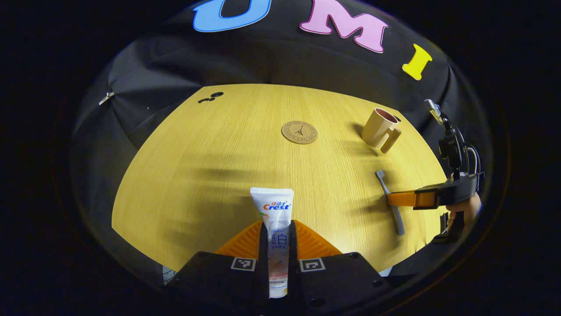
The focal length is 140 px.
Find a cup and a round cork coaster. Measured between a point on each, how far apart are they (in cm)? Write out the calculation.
Cup: at (380, 131), depth ≈ 29.5 cm
Round cork coaster: at (299, 132), depth ≈ 34.2 cm
Difference in the image plane ≈ 21.7 cm
Depth difference = 34.2 − 29.5 = 4.7 cm
Distance = √(difference in the image plane² + depth difference²) = √(21.7² + 4.7²) = 22.2 cm
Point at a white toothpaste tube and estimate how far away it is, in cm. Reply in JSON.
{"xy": [271, 199], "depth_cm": 12.0}
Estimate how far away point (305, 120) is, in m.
0.384
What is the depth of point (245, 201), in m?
0.217
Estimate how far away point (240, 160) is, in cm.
27.2
